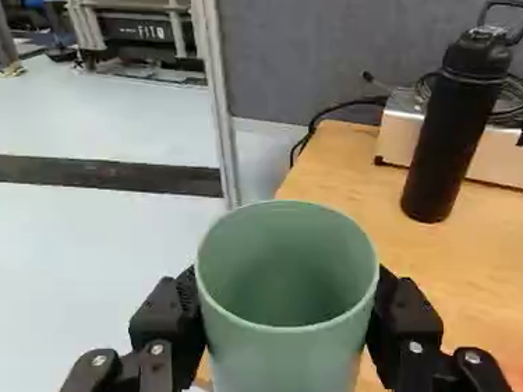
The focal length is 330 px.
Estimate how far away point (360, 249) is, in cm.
15.1
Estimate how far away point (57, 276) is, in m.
1.27
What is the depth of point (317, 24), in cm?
69.9
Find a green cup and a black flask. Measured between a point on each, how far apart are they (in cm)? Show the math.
Green cup: at (286, 271), depth ≈ 18.6 cm
Black flask: at (469, 80), depth ≈ 36.8 cm
Difference across the image ≈ 26.7 cm
Depth difference = 36.8 - 18.6 = 18.2 cm
Distance = sqrt(difference across the image^2 + depth difference^2) = sqrt(26.7^2 + 18.2^2) = 32.3 cm
